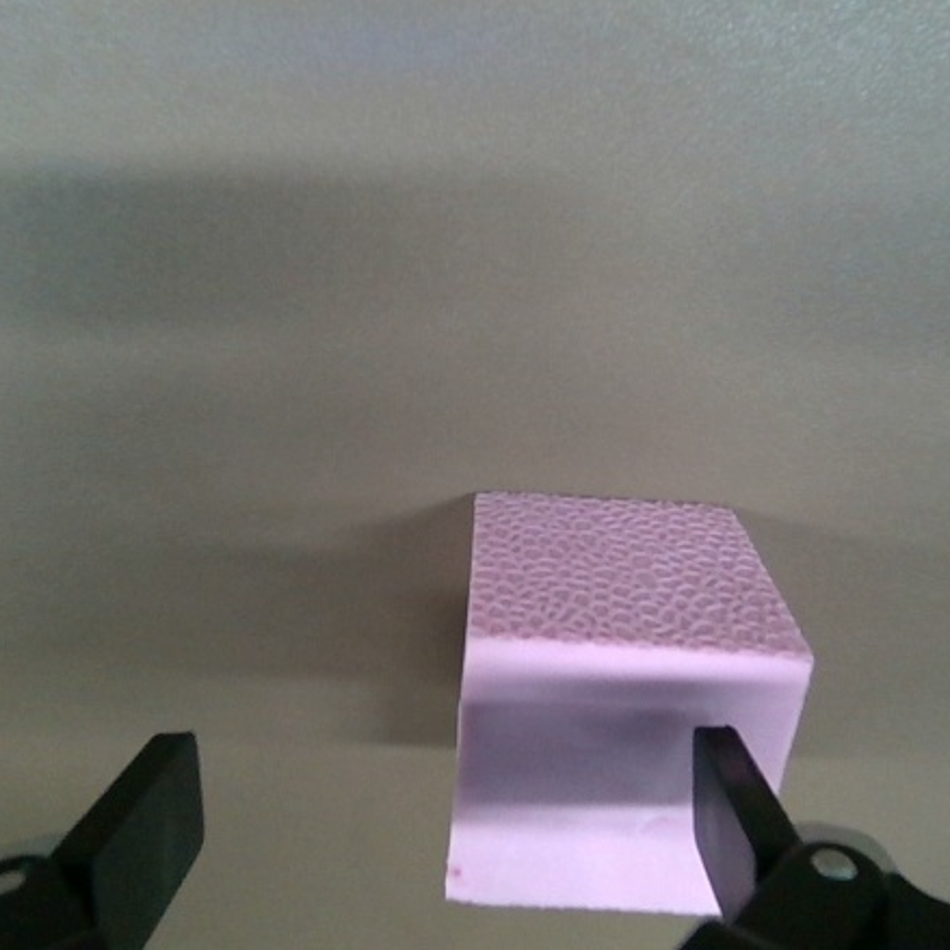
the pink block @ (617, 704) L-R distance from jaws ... Right by 3.0 cm.
